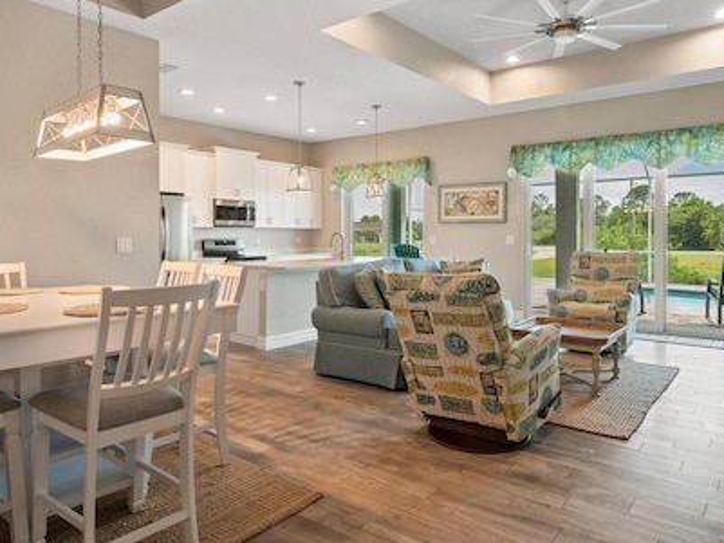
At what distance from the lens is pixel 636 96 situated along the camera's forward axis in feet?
19.2

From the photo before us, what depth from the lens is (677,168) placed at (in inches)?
228

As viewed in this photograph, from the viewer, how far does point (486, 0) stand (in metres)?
4.33

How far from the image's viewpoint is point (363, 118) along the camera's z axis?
717 centimetres

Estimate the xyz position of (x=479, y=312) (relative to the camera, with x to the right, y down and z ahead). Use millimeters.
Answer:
(613, 208, 2701)

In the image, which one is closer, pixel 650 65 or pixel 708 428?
pixel 708 428

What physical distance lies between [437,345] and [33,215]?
294 centimetres

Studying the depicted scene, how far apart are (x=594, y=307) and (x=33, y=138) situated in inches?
184

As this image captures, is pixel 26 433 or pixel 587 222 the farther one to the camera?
pixel 587 222

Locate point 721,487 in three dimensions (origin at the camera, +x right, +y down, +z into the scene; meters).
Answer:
(1.73, 1.03, 2.49)

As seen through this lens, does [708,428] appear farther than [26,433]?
Yes

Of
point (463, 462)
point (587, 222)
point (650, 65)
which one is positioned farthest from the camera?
point (587, 222)

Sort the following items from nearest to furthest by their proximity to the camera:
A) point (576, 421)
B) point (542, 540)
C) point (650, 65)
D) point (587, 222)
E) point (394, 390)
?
1. point (542, 540)
2. point (576, 421)
3. point (394, 390)
4. point (650, 65)
5. point (587, 222)

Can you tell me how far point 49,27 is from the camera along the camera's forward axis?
375 cm

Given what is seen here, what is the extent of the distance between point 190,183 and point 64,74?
130 inches

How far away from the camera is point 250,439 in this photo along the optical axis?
3.22m

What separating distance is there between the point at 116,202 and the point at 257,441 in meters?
2.25

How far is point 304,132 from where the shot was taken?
847 cm

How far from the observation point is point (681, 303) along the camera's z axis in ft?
19.5

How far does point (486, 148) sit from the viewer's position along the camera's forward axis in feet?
23.3

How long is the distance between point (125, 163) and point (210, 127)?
152 inches

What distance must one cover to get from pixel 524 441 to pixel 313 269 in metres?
3.20

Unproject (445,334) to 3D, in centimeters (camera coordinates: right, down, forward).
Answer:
(46, 34, 287)
